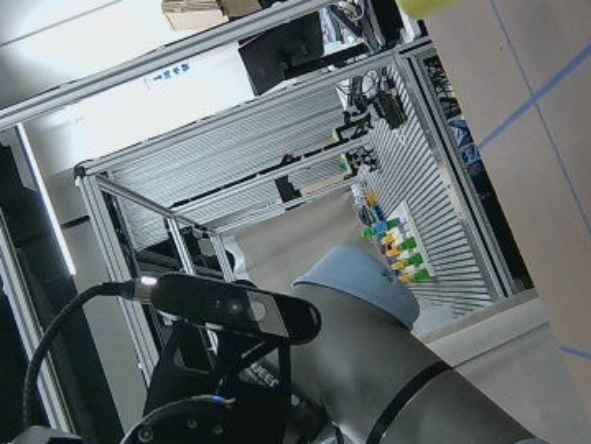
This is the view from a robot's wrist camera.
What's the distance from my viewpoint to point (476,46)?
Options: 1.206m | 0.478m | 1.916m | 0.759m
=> 1.206m
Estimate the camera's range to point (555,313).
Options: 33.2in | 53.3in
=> 53.3in
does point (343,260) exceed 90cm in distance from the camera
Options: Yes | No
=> No
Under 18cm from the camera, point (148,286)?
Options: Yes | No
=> No
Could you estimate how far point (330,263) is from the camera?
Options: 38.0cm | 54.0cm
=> 54.0cm
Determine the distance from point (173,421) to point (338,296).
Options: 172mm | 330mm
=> 172mm
